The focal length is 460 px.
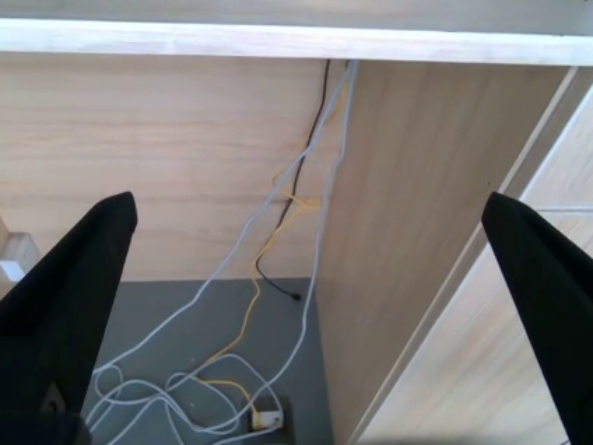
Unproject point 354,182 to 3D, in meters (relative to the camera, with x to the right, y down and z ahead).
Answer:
(0.098, -0.068, 0.818)

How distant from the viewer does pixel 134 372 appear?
1.042 meters

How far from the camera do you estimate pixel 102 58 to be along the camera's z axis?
738 millimetres

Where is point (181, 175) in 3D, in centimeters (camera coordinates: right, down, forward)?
(-23.9, -9.4, 93.7)

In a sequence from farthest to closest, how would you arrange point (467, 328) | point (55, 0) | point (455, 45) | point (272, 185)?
point (272, 185)
point (467, 328)
point (455, 45)
point (55, 0)

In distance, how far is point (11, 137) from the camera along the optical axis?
32.77 inches

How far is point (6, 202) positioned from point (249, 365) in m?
0.641

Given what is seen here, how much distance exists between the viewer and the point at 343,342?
0.917 metres

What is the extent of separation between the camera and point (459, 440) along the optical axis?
821 millimetres

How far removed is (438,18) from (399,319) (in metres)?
0.429

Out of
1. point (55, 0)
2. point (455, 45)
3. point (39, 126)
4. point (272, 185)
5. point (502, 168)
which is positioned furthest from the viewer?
point (272, 185)

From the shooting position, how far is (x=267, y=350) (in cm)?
110.0

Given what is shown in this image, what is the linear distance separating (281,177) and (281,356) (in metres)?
0.433

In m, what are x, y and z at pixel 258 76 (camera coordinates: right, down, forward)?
(-0.068, -0.247, 0.785)

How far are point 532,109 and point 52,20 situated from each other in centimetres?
32.5

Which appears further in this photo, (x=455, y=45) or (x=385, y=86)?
(x=385, y=86)

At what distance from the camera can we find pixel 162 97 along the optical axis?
801 millimetres

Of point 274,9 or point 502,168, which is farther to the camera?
point 502,168

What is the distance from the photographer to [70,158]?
0.881 meters

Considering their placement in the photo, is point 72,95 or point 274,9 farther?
point 72,95

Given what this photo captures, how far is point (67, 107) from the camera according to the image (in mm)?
797

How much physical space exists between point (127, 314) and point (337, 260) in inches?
21.53

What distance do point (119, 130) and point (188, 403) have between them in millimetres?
605
